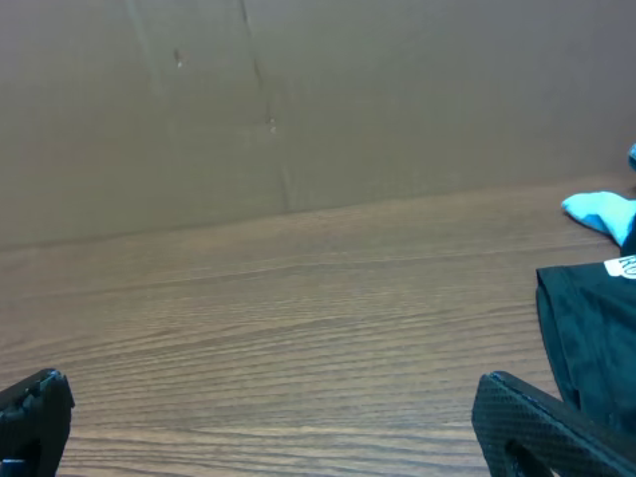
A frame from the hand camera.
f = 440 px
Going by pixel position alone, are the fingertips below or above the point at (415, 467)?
Above.
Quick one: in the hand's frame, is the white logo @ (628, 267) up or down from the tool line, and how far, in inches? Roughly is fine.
4 inches down.
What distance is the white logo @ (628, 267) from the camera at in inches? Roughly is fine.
Around 14 inches.
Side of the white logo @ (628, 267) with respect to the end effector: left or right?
Right.
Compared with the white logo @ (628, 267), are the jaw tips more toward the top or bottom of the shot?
Bottom.
